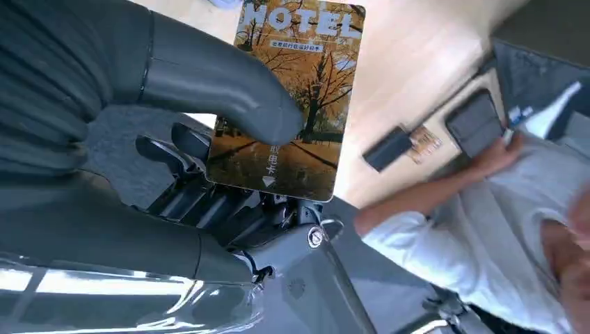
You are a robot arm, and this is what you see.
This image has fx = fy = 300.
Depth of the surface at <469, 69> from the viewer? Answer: Approx. 411 millimeters
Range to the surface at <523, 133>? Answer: Approx. 545 millimeters
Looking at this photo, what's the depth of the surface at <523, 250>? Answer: Approx. 481 millimeters
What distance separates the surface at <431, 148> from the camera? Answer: Approx. 507 millimeters
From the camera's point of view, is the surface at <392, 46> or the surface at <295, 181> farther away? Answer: The surface at <392, 46>
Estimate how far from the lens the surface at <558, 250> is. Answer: Approx. 463 millimeters
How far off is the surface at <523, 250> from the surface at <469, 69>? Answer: Approx. 306 millimeters
